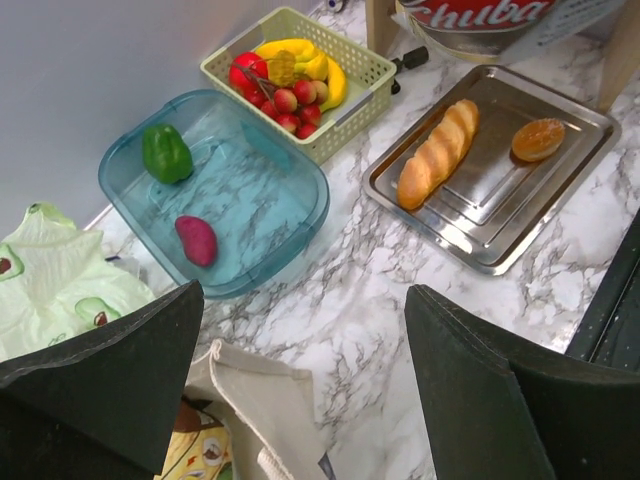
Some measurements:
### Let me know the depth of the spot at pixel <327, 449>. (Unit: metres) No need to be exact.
0.47 metres

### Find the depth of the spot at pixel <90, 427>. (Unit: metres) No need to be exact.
0.08 metres

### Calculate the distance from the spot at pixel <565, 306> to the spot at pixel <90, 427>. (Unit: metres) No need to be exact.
0.56 metres

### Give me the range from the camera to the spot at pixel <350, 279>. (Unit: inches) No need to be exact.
22 inches

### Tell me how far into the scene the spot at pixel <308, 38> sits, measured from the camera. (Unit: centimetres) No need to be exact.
74 centimetres

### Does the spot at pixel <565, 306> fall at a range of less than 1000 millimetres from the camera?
Yes

